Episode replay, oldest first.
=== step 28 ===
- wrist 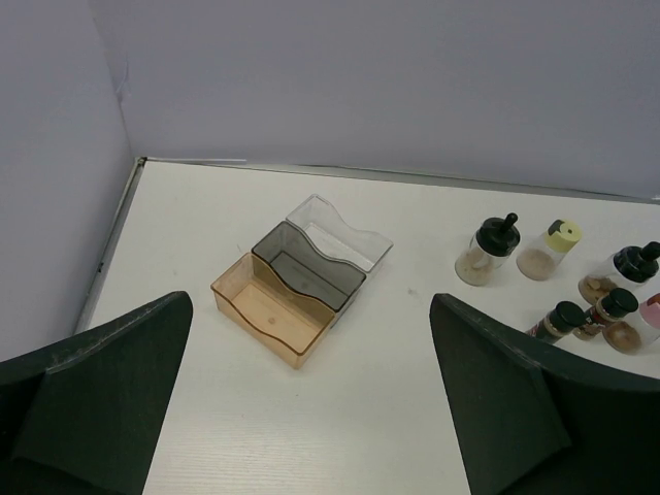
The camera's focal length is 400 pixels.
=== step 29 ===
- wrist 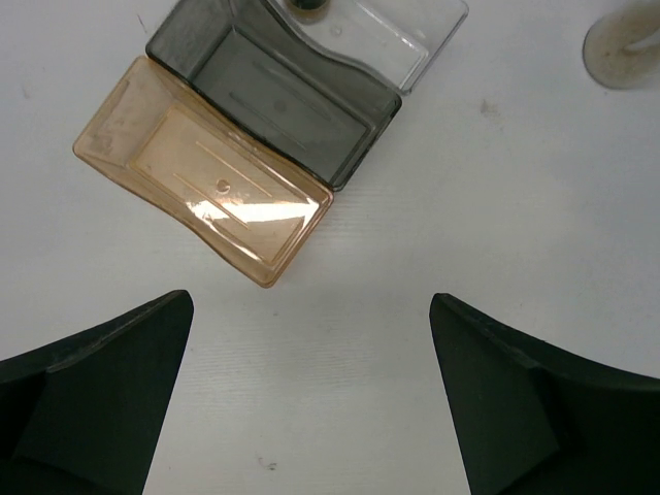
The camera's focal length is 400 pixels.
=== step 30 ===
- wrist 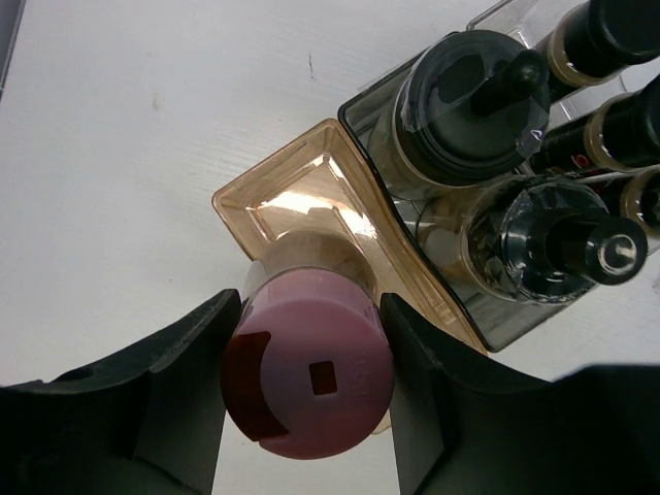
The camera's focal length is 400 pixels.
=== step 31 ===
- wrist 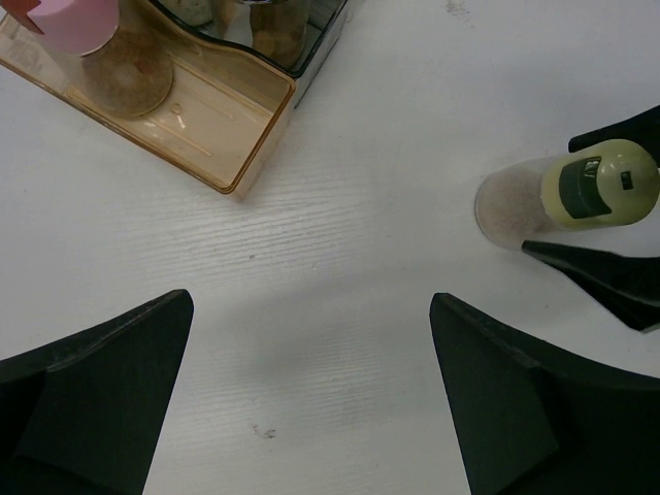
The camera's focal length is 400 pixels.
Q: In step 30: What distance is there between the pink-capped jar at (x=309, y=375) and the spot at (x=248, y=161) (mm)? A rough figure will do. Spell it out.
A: two hundred one millimetres
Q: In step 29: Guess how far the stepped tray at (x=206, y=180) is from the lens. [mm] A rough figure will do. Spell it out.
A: three hundred twenty-seven millimetres
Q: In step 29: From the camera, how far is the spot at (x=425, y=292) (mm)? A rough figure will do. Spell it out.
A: three hundred forty-two millimetres
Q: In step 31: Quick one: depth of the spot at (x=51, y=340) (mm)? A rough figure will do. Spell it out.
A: two hundred eighty-one millimetres
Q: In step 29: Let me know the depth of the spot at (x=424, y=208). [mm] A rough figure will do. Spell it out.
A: three hundred forty millimetres
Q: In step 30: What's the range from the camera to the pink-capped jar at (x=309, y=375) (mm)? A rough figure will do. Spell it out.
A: one hundred six millimetres
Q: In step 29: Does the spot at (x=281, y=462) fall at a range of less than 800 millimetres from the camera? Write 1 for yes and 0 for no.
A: 1
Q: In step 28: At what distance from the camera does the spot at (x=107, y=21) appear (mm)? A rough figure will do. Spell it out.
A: five hundred eighty-two millimetres
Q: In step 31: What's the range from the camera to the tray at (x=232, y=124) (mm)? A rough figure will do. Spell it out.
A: two hundred ninety-five millimetres
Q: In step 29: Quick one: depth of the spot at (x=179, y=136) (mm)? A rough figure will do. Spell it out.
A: three hundred twenty-five millimetres
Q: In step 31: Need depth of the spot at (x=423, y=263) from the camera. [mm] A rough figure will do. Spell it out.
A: three hundred six millimetres
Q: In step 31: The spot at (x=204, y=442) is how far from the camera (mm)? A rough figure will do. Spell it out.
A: two hundred eighty-eight millimetres
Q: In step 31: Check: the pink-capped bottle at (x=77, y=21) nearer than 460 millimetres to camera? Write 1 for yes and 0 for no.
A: 1
